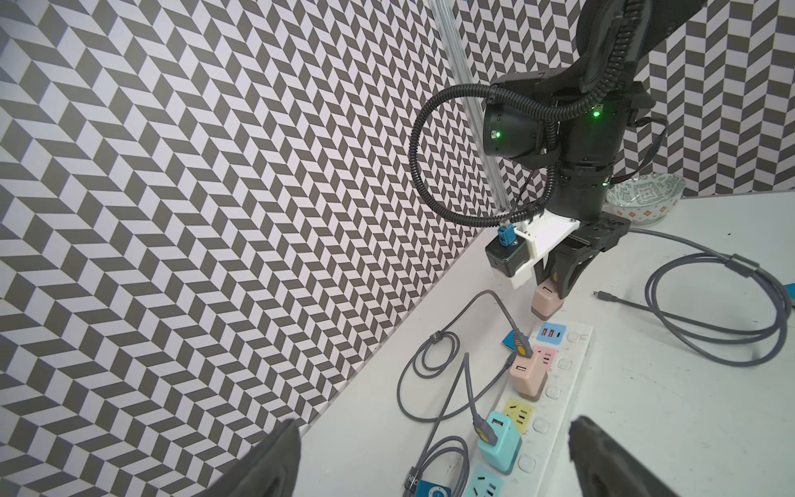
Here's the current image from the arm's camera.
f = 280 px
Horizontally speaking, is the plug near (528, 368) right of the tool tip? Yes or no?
yes

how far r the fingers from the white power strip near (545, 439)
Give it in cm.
approx. 29.1 centimeters

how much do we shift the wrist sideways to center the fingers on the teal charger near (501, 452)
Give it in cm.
8.1 centimeters right

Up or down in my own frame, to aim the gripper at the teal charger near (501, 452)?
down

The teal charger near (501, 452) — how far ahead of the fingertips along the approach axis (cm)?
approx. 11.3 centimeters

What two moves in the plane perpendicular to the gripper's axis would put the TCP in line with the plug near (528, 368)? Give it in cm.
12.7 centimeters right, 16.3 centimeters down

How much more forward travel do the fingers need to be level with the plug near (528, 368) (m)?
approx. 0.185 meters

